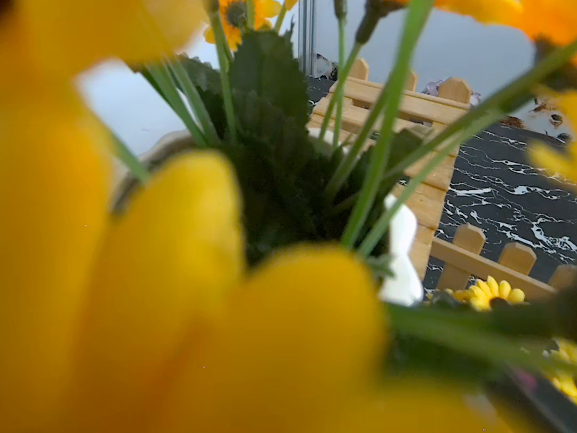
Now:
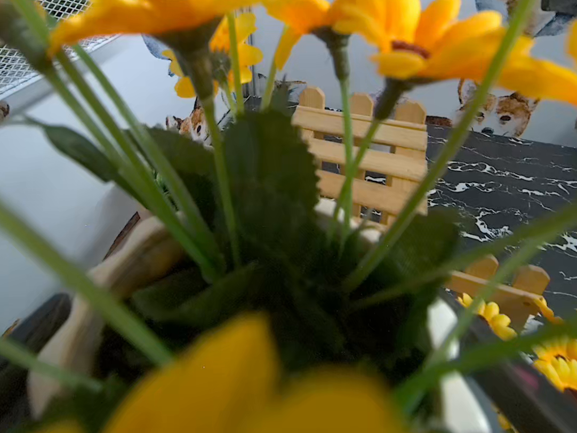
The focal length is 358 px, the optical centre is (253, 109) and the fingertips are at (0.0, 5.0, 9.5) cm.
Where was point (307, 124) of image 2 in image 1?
[348, 92]
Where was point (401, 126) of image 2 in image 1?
[442, 103]
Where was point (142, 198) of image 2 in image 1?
[169, 101]
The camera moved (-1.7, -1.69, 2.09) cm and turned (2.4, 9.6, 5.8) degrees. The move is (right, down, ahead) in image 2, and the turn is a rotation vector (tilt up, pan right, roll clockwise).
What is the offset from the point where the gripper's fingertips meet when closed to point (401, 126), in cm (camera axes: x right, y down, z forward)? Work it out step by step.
Match in image 1: (442, 103)
Lens distortion: small
With the camera's turn undone = (442, 103) rotated by (-2.4, -9.6, -5.8) degrees = (370, 103)
Disparity in x = 370 − 401 = -31 px
Pixels from centre = 370 − 253 = 117 px
Depth = (focal length × move right − pixels from centre × move ahead) ÷ disparity = (358 × (-1.7) − 117 × 2.09) ÷ (-31) = (-608.6 − 244.53) ÷ (-31) = -853.13 ÷ (-31) = 27.5 cm
Right of the camera = (x − centre x) × depth ÷ focal length = (401 − 253) × 27.5 ÷ 358 = 11.4 cm
Down from the camera = (y − centre y) × depth ÷ focal length = (126 − 109) × 27.5 ÷ 358 = 1.3 cm
Offset = (right, down, depth) − fingertips = (11.4, 1.3, 27.5) − (0.0, 5.0, 9.5) = (11.4, -3.7, 18.0) cm
If I closed now, would that point be between the fingertips? no
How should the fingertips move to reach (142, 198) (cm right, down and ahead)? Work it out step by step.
Match in image 1: (169, 101)
Lens distortion: small, but non-square pixels can throw off triangulation
Depth by eye ≈ 8.2 cm
Right of the camera = (x − centre x) × depth ÷ focal length = (142 − 253) × 8.2 ÷ 358 = -2.5 cm
Down from the camera = (y − centre y) × depth ÷ focal length = (198 − 109) × 8.2 ÷ 358 = 2.0 cm
Offset = (right, down, depth) − fingertips = (-2.5, 2.0, 8.2) − (0.0, 5.0, 9.5) = (-2.5, -3.0, -1.3) cm
If I closed now, would that point be between the fingertips? no
